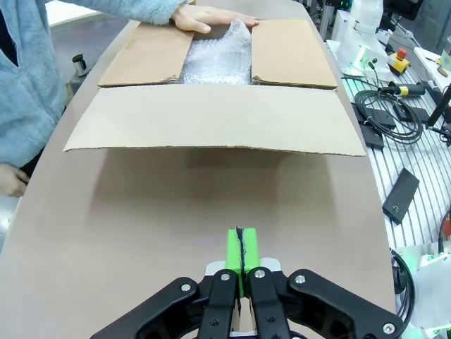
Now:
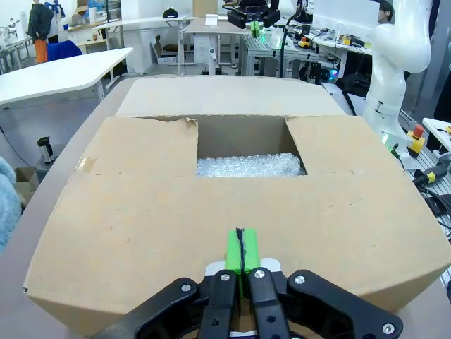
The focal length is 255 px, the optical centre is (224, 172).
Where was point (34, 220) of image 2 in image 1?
[90, 87]
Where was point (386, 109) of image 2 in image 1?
[362, 28]
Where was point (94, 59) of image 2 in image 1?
out of view
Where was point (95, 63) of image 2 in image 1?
out of view
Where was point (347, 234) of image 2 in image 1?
[257, 64]
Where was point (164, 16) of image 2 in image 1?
out of view
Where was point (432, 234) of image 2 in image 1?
[317, 74]
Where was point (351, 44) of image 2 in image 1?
out of view
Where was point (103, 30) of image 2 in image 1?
out of view
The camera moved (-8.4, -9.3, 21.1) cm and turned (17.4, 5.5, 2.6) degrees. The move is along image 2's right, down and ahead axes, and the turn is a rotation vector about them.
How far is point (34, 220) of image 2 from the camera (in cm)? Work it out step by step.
Match in image 1: (90, 87)
Lens distortion: too large to triangulate
Estimated depth ≈ 29.2 cm
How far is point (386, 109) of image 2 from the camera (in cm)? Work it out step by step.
Match in image 1: (362, 28)
Lens distortion: too large to triangulate
Estimated depth ≈ 59.2 cm
